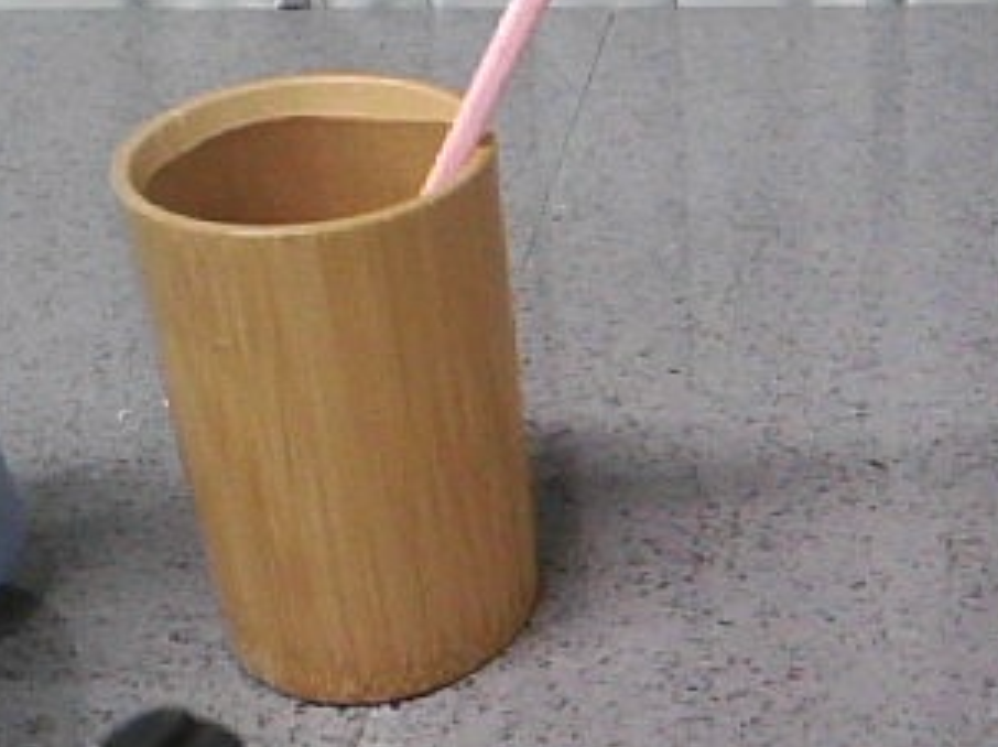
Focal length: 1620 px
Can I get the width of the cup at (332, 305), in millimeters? 77mm
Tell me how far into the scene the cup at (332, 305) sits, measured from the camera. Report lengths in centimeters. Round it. 34cm
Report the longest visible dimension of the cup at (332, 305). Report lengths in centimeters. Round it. 15cm
